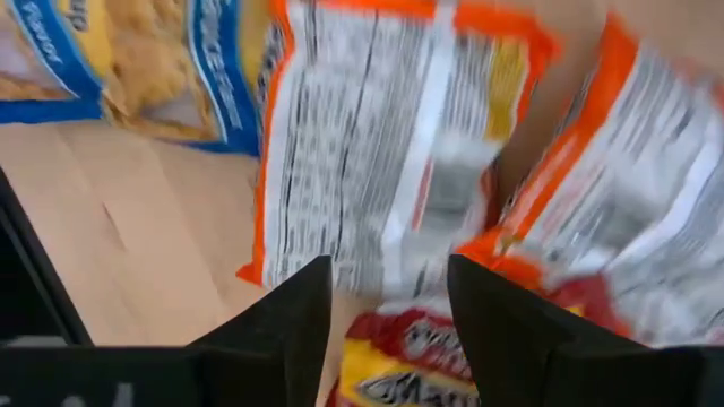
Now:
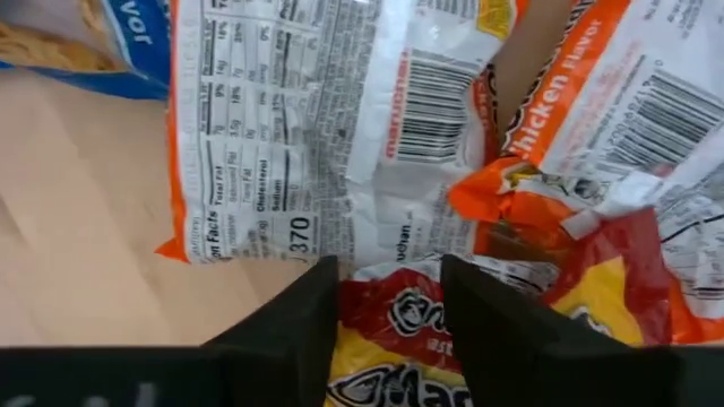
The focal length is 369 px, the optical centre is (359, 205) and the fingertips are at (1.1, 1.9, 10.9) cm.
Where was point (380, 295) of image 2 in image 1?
[398, 325]
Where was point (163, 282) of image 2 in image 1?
[230, 293]
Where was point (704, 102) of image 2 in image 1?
[644, 206]
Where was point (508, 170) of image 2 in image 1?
[501, 239]
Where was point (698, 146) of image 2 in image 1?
[640, 235]
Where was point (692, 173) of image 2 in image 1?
[636, 253]
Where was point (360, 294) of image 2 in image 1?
[383, 324]
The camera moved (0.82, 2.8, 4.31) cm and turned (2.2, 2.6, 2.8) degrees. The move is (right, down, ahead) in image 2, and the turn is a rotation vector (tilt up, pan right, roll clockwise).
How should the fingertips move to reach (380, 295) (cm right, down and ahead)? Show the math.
Same point in image 1: (398, 325)
Lens distortion: small
With the camera's turn undone = (398, 325) rotated by (-2.2, -2.6, -2.8) degrees = (388, 339)
Shift in y = 339 − 295 = 44 px
Pixels from centre = 339 − 205 = 134 px
Depth = (focal length × move down − pixels from centre × move ahead) / shift = (369 × 2.8 − 134 × 4.31) / 44 = (1033.2 − 577.54) / 44 = 455.66 / 44 = 10.4 cm
Right of the camera = (x − centre x) × depth / focal length = (380 − 359) × 10.4 / 369 = 0.6 cm
Down from the camera = (y − centre y) × depth / focal length = (295 − 205) × 10.4 / 369 = 2.5 cm
Offset = (right, down, depth) − fingertips = (0.6, 2.5, 10.4) − (1.1, 1.9, 10.9) = (-0.5, 0.6, -0.5) cm
Between the fingers? yes
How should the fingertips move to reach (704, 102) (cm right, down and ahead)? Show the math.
Same point in image 1: (644, 206)
Lens distortion: small
With the camera's turn undone = (644, 206) rotated by (-2.2, -2.6, -2.8) degrees = (618, 207)
Shift in y = 207 − 102 = 105 px
Pixels from centre = 207 − 205 = 2 px
Depth = (focal length × move down − pixels from centre × move ahead) / shift = (369 × 2.8 − 2 × 4.31) / 105 = (1033.2 − 8.62) / 105 = 1024.58 / 105 = 9.8 cm
Right of the camera ≈ 9.3 cm
Down from the camera ≈ -2.8 cm
Offset = (right, down, depth) − fingertips = (9.3, -2.8, 9.8) − (1.1, 1.9, 10.9) = (8.2, -4.7, -1.1) cm
Between the fingers? no
